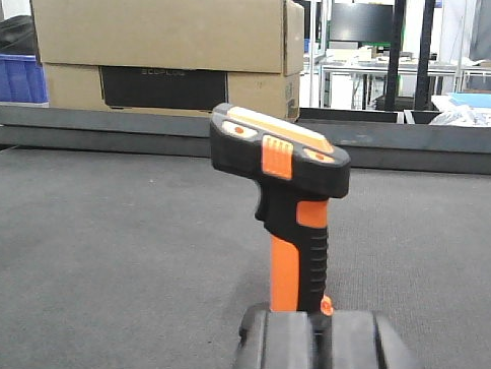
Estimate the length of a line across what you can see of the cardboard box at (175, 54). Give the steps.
Actual span ≈ 50.3 cm
Opposite edges: (39, 50), (302, 58)
Apparent span = √((302 - 39)² + (58 - 50)²) = 263 px
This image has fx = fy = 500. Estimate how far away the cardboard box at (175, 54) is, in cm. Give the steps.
Distance from the camera = focal length · actual span / apparent span = 500 · 50.3 / 263 = 95.6 cm
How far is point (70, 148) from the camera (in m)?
1.01
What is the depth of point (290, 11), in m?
0.95
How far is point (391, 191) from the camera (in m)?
0.81
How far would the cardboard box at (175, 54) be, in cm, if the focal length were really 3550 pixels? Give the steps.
Distance from the camera = focal length · actual span / apparent span = 3550 · 50.3 / 263 = 679.0 cm
